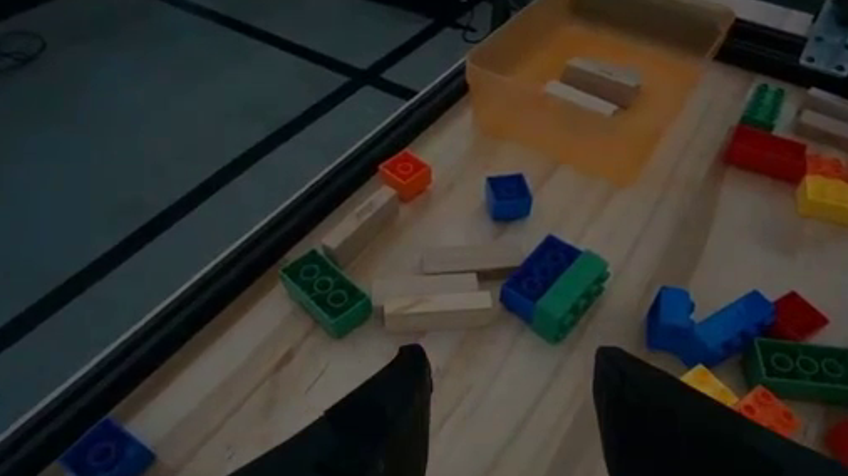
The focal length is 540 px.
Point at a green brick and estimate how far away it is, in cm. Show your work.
Pixel: (322, 289)
Endpoints: (307, 311), (342, 275)
Size in the image = √((342 - 307)² + (311 - 275)²) = 50 px
True size ≈ 3.5 cm
Depth = focal length · true size / size in the image = 540 · 3.5 / 50 = 37.8 cm
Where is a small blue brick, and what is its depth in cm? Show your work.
Pixel: (508, 196)
Endpoints: (506, 174), (511, 219)
Size in the image = √((511 - 506)² + (219 - 174)²) = 45 px
True size ≈ 3.8 cm
Depth = focal length · true size / size in the image = 540 · 3.8 / 45 = 45.6 cm
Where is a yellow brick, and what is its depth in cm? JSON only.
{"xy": [837, 201], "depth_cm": 44.8}
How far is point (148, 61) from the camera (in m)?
2.091
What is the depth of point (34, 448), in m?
0.301
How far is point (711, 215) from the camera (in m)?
0.460
